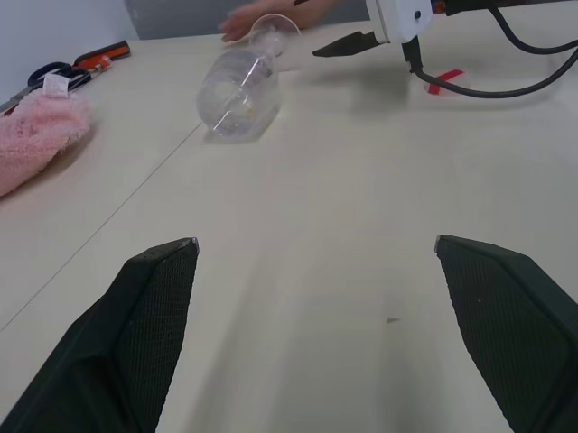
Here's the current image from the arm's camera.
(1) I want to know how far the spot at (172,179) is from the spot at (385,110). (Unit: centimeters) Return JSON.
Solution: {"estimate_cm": 20.6}
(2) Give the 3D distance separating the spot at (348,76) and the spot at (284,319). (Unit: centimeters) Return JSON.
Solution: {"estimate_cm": 31.7}
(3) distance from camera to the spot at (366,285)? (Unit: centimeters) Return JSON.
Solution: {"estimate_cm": 19.9}
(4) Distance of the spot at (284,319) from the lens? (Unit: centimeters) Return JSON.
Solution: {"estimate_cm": 19.1}
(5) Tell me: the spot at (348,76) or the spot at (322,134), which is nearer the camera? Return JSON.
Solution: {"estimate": "spot at (322,134)"}
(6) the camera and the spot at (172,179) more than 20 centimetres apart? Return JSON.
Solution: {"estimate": true}
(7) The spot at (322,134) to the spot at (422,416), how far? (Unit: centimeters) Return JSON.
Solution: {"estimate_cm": 24.1}
